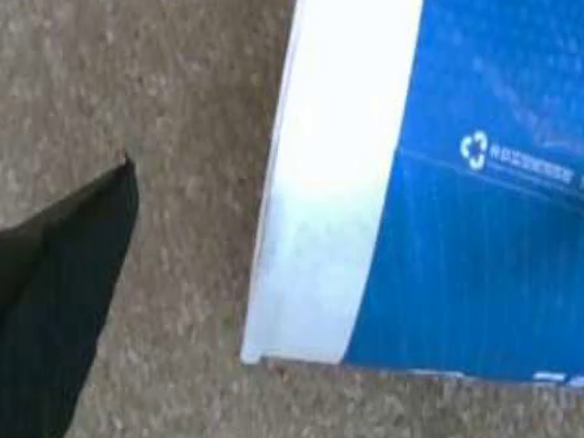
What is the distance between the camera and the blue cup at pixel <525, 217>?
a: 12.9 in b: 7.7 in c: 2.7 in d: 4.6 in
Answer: d
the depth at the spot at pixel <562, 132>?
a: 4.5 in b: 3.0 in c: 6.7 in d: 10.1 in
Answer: a
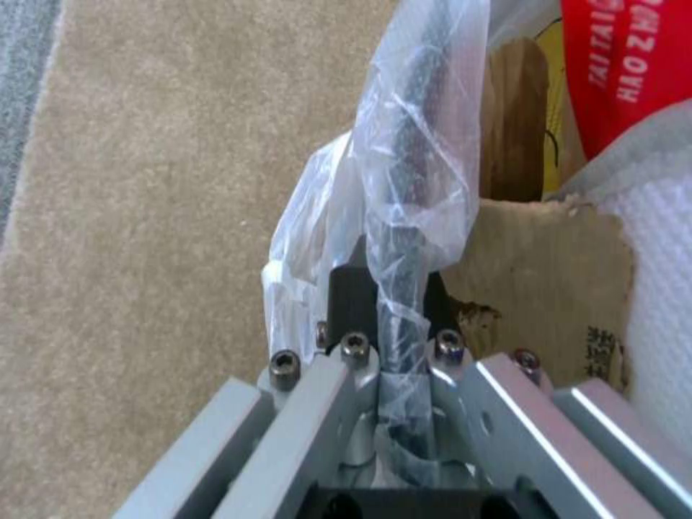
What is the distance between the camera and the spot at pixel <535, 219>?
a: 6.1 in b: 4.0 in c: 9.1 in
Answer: a
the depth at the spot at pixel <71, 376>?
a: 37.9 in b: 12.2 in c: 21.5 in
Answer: b
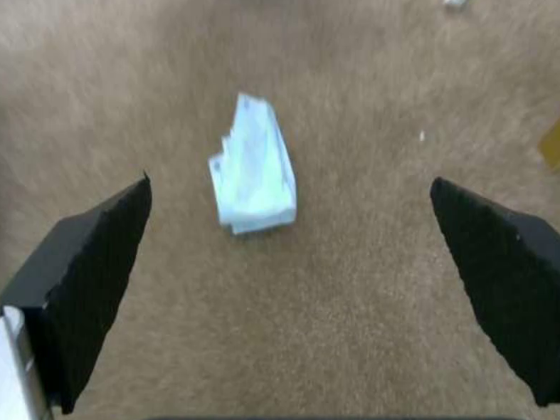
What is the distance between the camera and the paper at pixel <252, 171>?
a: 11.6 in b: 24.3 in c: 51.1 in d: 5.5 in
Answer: a
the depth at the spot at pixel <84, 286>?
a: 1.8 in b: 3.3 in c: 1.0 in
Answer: b
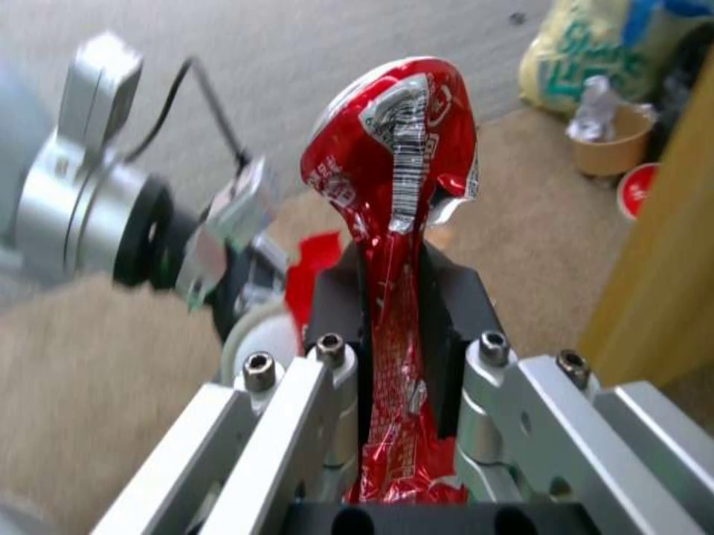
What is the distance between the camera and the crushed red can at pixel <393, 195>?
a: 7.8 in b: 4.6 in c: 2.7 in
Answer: b
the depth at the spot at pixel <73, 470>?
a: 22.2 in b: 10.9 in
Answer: a
